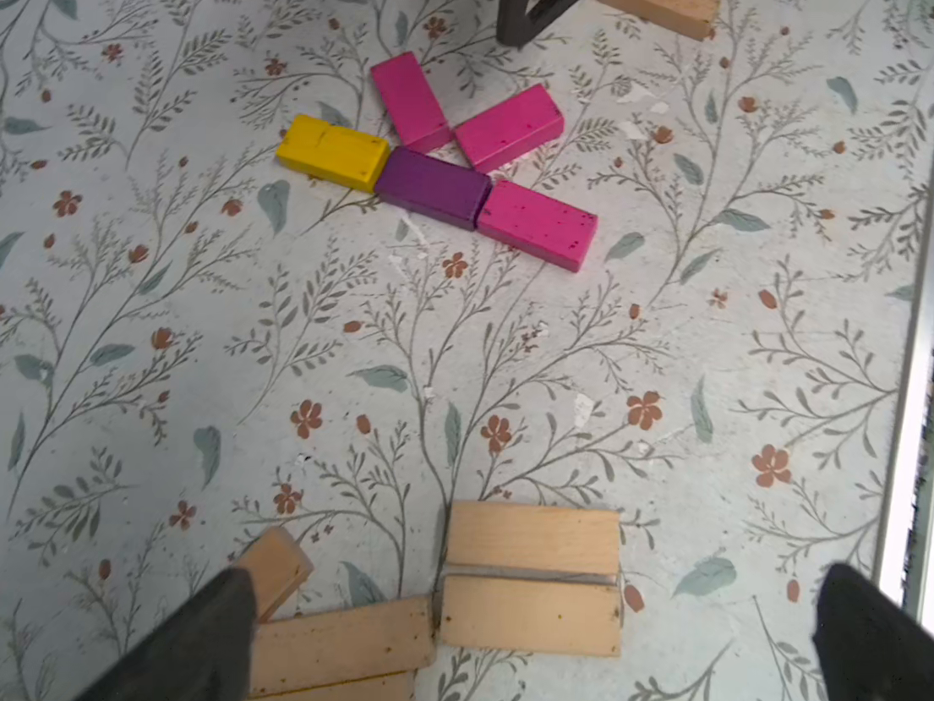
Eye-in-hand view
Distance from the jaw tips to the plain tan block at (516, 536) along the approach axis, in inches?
4.4 in

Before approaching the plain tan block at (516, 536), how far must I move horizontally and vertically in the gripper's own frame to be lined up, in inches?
left: 0.2 in, then down: 4.8 in

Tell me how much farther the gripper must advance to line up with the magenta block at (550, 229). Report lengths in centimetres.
21.7 cm

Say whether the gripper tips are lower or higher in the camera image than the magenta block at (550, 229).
lower

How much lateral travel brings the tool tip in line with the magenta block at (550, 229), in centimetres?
right: 1.1 cm

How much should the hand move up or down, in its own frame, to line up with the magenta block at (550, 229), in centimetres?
down: 3.0 cm

